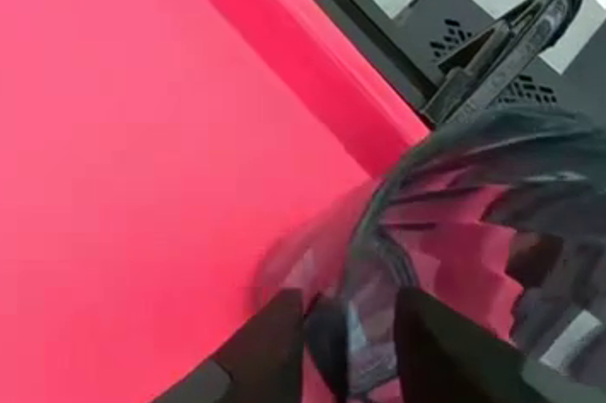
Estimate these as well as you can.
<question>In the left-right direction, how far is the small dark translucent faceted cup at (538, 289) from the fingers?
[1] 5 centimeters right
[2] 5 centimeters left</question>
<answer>[1] 5 centimeters right</answer>
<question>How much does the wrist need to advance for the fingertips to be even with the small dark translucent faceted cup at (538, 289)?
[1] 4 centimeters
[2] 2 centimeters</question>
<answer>[2] 2 centimeters</answer>
